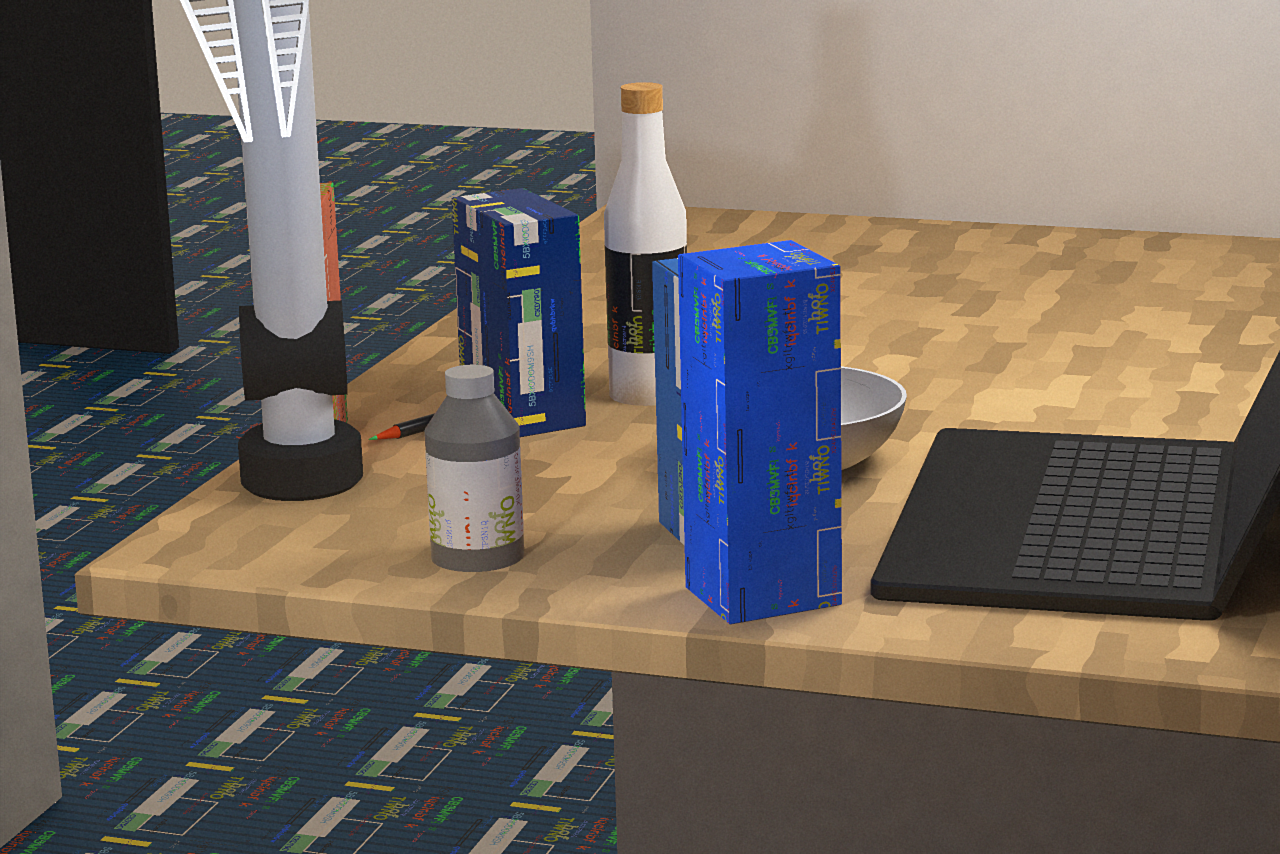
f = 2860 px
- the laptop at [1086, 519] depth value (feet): 5.9
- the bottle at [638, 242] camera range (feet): 6.7
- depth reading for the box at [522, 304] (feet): 6.6
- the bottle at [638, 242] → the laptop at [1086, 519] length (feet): 1.4
